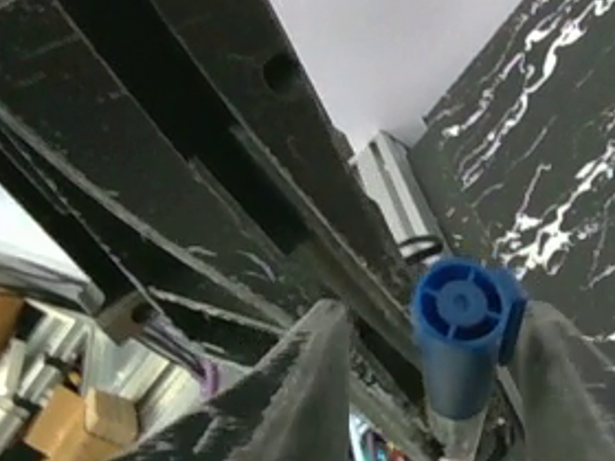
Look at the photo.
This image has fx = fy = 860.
I need the actual distance from the blue cap at (x=466, y=308) to point (x=130, y=62), not the on-screen one.
[1] 121 mm
[2] 86 mm

2

What's the spatial distance between point (x=135, y=73) and point (x=238, y=400)?
[1] 51 mm
[2] 268 mm
[3] 89 mm
[4] 154 mm

3

Assess if the blue cap at (x=466, y=308) is at a larger distance from the camera than point (x=558, y=290).
[1] No
[2] Yes

1

Let me know whether point (x=238, y=400) is farther from the camera than 53 mm.
[1] No
[2] Yes

2

How much deeper does point (x=62, y=227) sit in the image than point (x=130, y=62)?
[1] 49 mm
[2] 22 mm
[3] 33 mm

3

Point (x=244, y=398) — depth?
[1] 71 mm
[2] 102 mm

2

quick q: point (x=594, y=183) under 300 mm from the cam?
[1] Yes
[2] No

2

